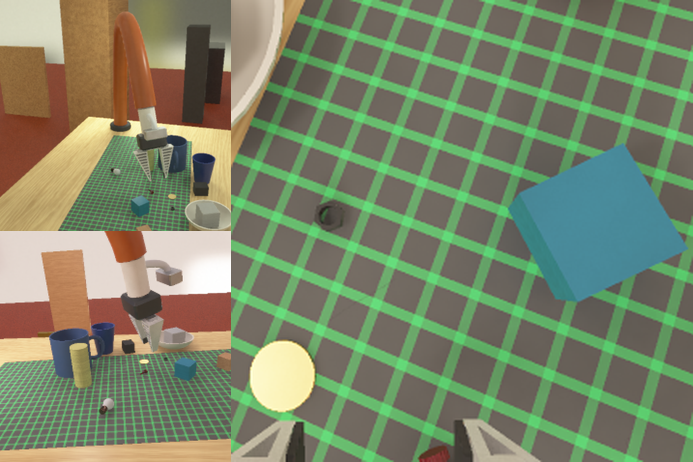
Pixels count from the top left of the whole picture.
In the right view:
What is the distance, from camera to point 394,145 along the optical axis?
0.659ft

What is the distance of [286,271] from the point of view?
196 mm

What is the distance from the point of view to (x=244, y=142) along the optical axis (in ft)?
0.655

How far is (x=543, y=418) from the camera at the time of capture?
0.636ft

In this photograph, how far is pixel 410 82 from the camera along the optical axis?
203 mm

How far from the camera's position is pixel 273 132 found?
0.200m

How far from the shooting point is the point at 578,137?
203 mm

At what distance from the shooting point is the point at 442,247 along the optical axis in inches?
7.79

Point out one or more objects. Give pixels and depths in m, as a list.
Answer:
- coin (283, 375): 0.191 m
- block (595, 226): 0.166 m
- nut (320, 213): 0.195 m

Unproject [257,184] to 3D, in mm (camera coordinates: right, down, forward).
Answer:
(-77, -17, 198)
